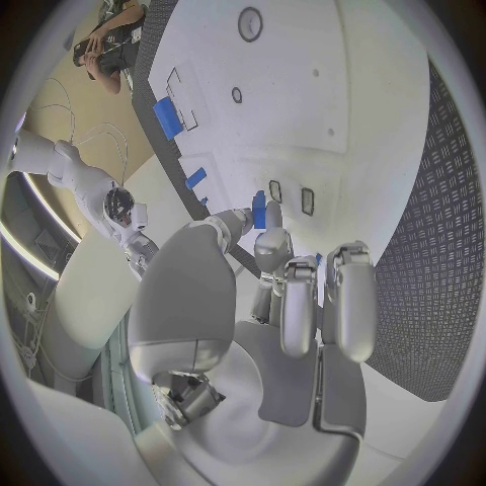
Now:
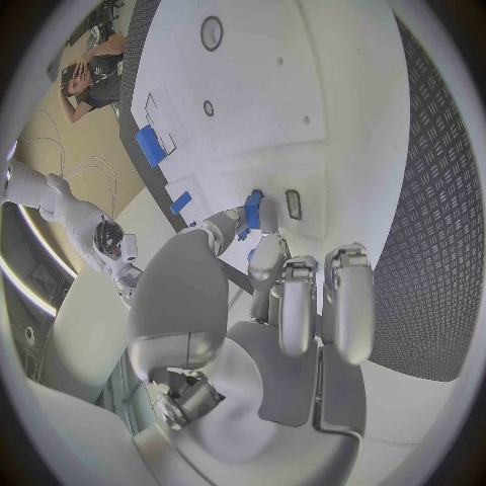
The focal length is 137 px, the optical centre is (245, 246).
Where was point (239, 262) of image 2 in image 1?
[247, 244]
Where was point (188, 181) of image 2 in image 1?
[205, 158]
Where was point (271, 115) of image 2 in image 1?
[299, 119]
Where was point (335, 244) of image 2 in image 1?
[338, 243]
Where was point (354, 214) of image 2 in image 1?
[360, 222]
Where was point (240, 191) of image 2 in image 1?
[258, 178]
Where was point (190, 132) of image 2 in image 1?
[214, 112]
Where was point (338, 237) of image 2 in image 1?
[343, 238]
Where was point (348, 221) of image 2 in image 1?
[354, 227]
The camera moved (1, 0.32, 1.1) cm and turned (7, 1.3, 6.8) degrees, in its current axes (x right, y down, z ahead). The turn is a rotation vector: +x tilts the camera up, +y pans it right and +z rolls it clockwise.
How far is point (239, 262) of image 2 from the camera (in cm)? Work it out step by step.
Match in image 1: (247, 244)
Lens distortion: small
Corrected for the turn = (247, 244) rotated by (-7, -1.3, -6.8) degrees = (245, 261)
Disparity in x = 245 − 239 = 6 px, too small to triangulate
Depth by eye ≈ 31.3 cm
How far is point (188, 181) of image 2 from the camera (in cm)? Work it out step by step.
Match in image 1: (205, 158)
Lens distortion: too large to triangulate
Depth by eye ≈ 19.1 cm
